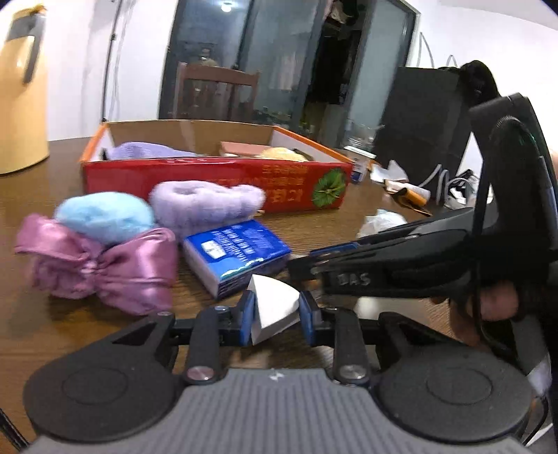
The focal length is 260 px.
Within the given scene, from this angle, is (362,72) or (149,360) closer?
(149,360)

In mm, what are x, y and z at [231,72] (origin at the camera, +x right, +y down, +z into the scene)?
(-219, -758, 1056)

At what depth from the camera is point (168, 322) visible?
0.09 meters

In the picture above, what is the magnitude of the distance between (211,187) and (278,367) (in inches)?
6.00

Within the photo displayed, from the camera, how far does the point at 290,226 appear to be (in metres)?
0.30

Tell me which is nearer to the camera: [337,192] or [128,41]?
[337,192]

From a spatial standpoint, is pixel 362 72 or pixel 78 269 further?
pixel 362 72

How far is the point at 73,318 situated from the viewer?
129mm

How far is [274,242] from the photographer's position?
0.712ft

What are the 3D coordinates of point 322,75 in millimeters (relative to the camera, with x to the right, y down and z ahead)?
(516, -1833, 2611)

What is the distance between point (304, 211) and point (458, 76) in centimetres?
50.2

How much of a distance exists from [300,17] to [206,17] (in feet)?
2.61

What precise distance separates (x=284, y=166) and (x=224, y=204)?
3.82 inches

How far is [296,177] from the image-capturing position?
0.29m

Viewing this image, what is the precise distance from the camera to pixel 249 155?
1.330 ft

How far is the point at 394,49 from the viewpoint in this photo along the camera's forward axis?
80.83 inches

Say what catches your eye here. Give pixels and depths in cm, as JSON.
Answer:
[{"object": "white wedge-shaped sponge", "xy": [274, 307], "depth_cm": 13.6}, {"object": "lilac plush", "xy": [206, 206], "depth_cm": 20.0}, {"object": "blue tissue pack", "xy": [237, 253], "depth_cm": 19.3}]

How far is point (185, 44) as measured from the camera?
1.47 meters
